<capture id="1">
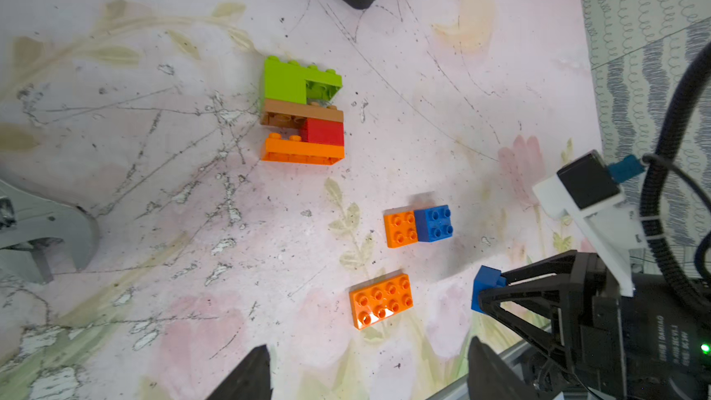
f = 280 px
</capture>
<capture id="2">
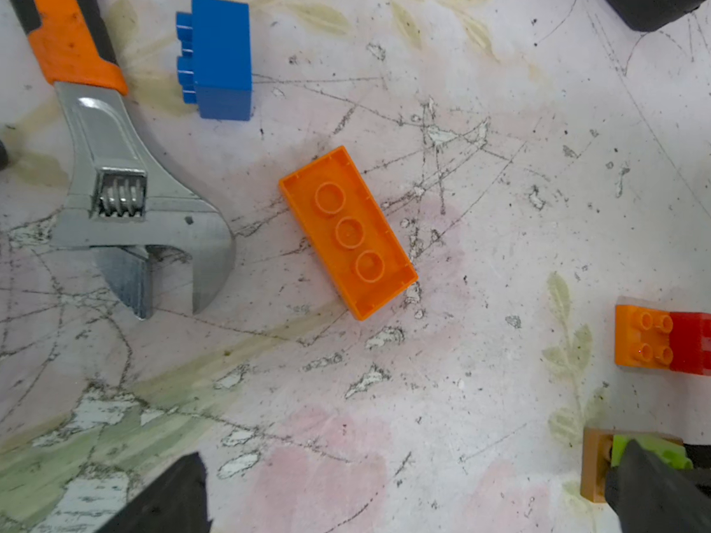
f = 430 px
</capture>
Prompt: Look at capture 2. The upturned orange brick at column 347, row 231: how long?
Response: 0.064m

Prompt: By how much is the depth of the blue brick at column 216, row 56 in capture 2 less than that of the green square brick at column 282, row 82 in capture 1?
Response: 0.063m

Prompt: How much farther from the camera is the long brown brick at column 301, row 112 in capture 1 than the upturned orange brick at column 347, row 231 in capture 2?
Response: 0.038m

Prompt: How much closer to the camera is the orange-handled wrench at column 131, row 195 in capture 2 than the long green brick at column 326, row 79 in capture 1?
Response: 0.077m

